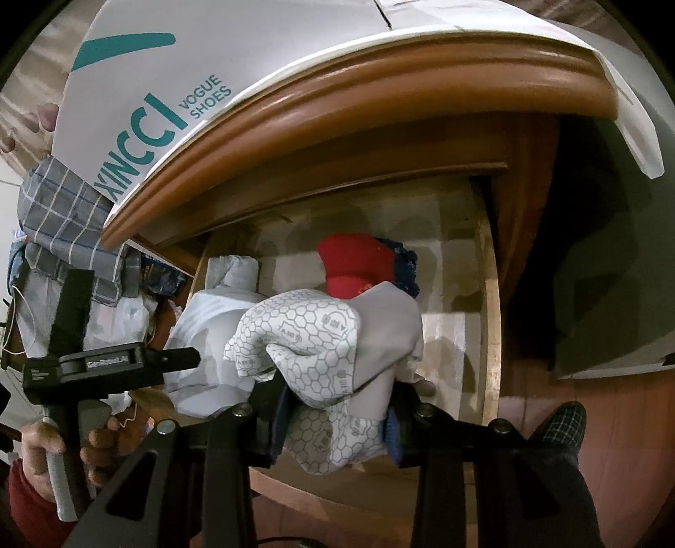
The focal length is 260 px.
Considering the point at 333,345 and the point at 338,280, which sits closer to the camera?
the point at 333,345

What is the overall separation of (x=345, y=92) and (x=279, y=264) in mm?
303

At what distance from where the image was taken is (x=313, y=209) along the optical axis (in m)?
0.359

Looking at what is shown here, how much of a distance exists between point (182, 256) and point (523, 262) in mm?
419

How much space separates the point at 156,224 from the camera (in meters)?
0.235

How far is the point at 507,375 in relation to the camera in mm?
378

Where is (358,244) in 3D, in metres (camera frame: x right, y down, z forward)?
(0.020, -0.037, 0.206)

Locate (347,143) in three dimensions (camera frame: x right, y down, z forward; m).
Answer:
(0.008, -0.079, 0.123)

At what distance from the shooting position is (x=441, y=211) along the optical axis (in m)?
0.275

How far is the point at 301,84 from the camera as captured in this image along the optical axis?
76 mm

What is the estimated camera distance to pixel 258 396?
0.090 meters

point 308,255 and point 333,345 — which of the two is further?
point 308,255

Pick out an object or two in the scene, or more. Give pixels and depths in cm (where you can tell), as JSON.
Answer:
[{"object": "white shoe box", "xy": [169, 84]}, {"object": "brown wooden cabinet", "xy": [380, 84], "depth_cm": 6.7}]

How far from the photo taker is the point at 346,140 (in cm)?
12.1

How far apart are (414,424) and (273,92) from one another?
137mm

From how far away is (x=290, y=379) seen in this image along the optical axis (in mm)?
95

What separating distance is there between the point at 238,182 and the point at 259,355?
0.123m

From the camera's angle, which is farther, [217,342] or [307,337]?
[217,342]
